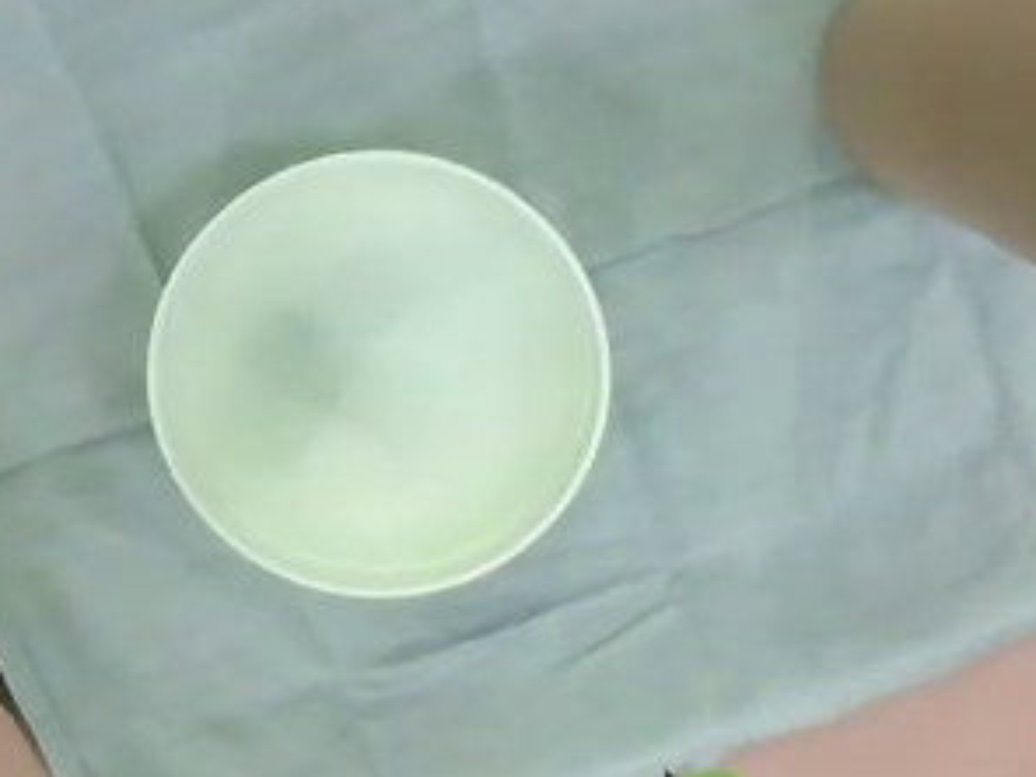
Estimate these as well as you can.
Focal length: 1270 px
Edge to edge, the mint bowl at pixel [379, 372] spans 11.7 cm.
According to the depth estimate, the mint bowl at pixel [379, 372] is 35.7 cm from the camera.
